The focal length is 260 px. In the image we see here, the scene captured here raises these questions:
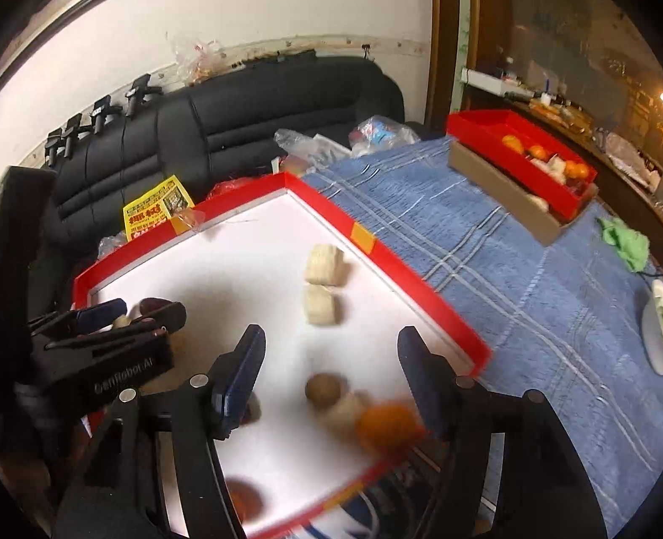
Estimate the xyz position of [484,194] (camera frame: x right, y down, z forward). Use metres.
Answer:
(0.211, -0.103, 0.302)

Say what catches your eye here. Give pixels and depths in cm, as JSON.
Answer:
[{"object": "round brown fruit", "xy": [324, 389], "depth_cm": 13.5}, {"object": "blurred orange fruit", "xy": [387, 424], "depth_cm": 11.6}]

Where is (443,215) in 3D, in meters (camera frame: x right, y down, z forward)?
(0.124, -0.060, 0.265)

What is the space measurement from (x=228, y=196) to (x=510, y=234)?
0.315 m

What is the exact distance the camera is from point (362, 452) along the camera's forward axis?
0.415 feet

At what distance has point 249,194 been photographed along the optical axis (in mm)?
254

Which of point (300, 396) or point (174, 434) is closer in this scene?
point (174, 434)

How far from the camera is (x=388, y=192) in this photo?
0.290 meters

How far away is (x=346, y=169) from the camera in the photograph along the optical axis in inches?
12.73

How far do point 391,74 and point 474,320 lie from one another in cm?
139.2

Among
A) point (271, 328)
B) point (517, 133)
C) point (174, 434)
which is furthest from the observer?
point (517, 133)

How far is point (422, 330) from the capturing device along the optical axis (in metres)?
0.180

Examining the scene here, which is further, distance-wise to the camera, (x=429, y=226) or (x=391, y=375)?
(x=429, y=226)

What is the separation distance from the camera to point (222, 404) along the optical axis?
0.066m

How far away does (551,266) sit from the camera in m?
0.216

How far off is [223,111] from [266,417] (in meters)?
1.018

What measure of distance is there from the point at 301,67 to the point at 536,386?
1.167m

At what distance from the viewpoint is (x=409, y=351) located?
0.316ft
